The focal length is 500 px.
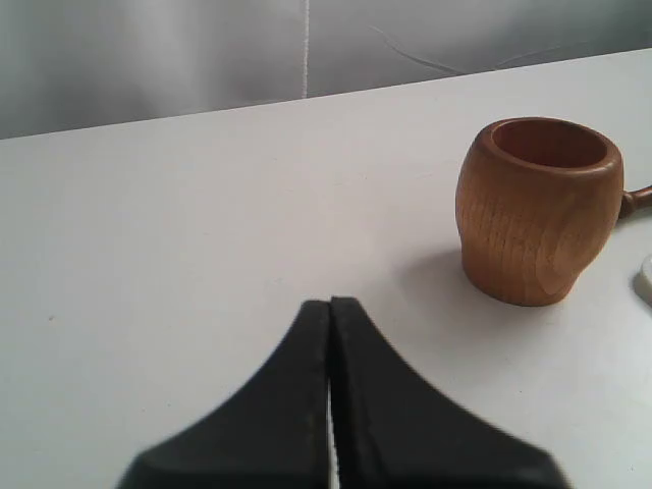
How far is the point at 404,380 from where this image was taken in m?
0.080

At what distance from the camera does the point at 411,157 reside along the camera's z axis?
498 mm

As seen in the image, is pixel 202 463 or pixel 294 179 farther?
pixel 294 179

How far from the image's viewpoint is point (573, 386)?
0.290 metres

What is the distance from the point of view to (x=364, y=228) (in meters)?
0.420

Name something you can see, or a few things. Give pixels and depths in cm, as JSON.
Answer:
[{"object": "mortar", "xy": [537, 209], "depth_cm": 27.5}]

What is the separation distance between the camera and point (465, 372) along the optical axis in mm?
303

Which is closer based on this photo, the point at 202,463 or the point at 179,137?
the point at 202,463

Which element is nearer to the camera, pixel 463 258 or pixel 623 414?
pixel 623 414

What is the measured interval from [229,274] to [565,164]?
0.255 m

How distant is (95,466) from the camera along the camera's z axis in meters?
0.319

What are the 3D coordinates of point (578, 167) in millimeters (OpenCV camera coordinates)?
(153, -33, 306)

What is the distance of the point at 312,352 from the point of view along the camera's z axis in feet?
0.297

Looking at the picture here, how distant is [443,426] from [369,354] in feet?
0.086

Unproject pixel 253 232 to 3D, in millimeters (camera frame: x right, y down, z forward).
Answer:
(-62, 9, 434)

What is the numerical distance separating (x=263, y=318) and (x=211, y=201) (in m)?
0.159

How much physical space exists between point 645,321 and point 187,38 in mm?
556

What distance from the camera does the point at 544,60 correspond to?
78.1 centimetres
